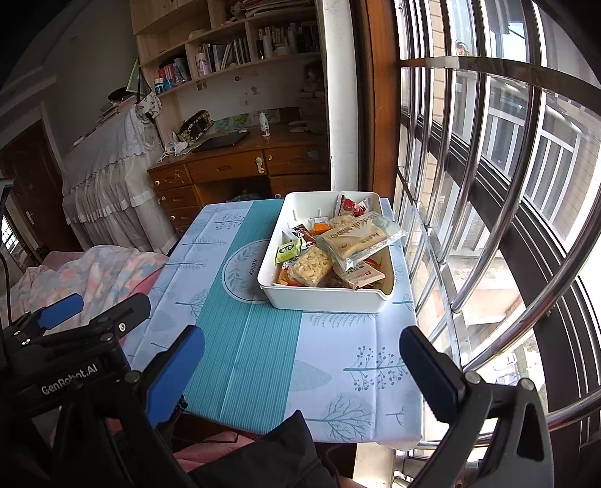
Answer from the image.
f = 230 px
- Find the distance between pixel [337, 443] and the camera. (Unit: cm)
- About 25.3 centimeters from the camera.
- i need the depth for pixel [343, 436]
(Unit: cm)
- 25.6 centimeters, roughly.
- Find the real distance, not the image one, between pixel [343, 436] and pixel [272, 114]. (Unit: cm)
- Estimated: 167.6 centimeters.
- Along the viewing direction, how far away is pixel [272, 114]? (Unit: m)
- The camera is 1.417 meters from pixel [272, 114].
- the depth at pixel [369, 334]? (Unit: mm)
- Estimated at 386 millimeters.
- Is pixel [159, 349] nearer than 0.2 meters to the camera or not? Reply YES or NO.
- NO
